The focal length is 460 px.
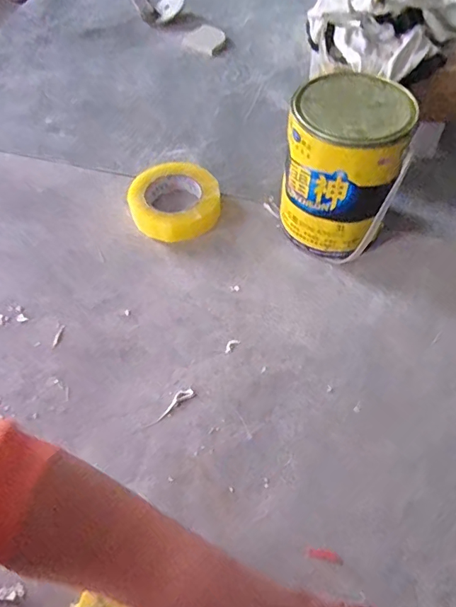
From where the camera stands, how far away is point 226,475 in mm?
468

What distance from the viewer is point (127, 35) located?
0.954m

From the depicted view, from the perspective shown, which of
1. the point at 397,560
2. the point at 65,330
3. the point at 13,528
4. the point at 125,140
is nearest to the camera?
the point at 13,528

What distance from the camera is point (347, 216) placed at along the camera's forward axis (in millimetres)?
561

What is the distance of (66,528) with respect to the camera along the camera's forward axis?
304 mm

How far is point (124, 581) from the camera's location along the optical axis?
31.0cm

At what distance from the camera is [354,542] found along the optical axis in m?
0.426

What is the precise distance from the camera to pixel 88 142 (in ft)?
2.556

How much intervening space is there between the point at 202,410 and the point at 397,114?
386mm

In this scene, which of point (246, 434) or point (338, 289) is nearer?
point (246, 434)

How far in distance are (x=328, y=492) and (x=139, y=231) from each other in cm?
42.2

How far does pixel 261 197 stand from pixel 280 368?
28.6 centimetres

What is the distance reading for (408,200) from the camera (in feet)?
2.156

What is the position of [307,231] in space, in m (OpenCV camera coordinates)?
(0.104, -0.091, 0.600)

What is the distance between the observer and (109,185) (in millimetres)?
737

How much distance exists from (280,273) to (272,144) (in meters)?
0.275

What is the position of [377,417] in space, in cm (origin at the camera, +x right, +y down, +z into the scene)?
(16.2, 12.4, 48.7)

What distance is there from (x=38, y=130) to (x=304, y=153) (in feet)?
1.696

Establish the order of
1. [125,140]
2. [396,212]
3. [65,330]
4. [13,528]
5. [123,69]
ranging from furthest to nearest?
[123,69] > [125,140] > [396,212] > [65,330] > [13,528]

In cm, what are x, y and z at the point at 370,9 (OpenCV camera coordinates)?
(18.2, -37.0, 60.4)

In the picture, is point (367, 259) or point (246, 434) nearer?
point (246, 434)

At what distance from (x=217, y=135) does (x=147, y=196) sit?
0.193m

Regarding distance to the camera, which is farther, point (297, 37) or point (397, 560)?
point (297, 37)
